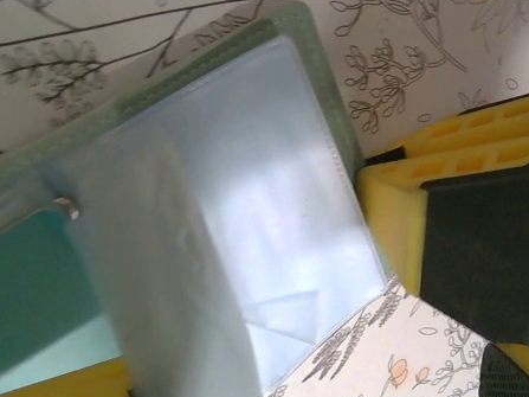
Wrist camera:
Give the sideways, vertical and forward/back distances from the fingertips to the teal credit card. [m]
The hand-frame displacement from the fingertips to the teal credit card is 0.068 meters left, 0.010 meters up and 0.010 meters forward.
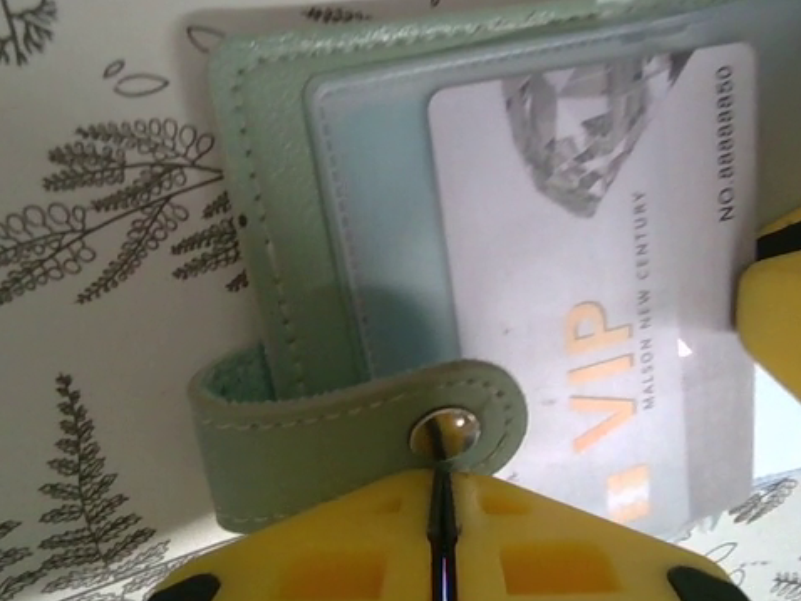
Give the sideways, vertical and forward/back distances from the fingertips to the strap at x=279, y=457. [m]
The hand-frame displacement from the fingertips to the strap at x=279, y=457 is 0.022 meters left, 0.012 meters up and 0.004 meters back.
